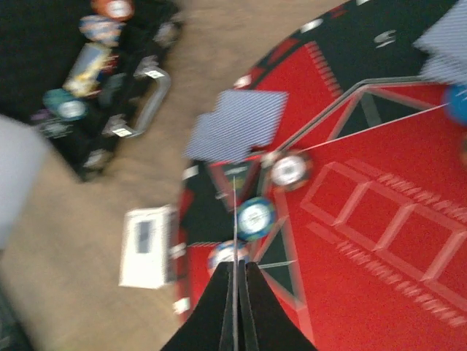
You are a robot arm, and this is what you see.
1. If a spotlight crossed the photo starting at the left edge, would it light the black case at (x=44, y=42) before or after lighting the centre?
Before
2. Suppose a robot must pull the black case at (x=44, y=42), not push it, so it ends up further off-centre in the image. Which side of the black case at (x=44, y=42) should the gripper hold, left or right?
Left
